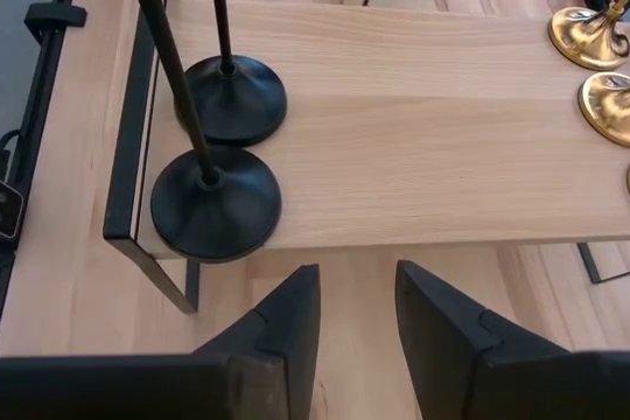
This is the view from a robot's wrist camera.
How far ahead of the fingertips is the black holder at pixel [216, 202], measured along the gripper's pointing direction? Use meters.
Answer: Something like 0.080m.
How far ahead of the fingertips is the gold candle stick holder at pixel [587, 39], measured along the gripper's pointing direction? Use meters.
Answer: Something like 0.231m.
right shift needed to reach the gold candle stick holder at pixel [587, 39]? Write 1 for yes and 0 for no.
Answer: 1
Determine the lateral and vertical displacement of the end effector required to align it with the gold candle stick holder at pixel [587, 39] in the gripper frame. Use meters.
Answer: It's 0.196m right and 0.080m up in the gripper's frame.
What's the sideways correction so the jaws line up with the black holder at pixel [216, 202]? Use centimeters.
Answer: It's 6.5cm left.
